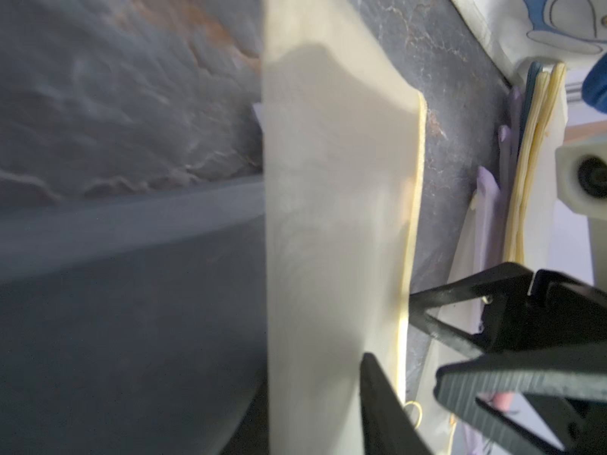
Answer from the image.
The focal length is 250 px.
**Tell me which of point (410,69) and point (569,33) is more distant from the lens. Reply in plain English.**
My answer is point (569,33).

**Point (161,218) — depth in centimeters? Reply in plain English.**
Estimated at 6.6 cm.

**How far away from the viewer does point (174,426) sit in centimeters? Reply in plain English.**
7.6 cm, roughly.

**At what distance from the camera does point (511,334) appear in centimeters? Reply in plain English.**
Its depth is about 14.7 cm.

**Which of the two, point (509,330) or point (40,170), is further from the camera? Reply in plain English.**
Point (509,330) is further.

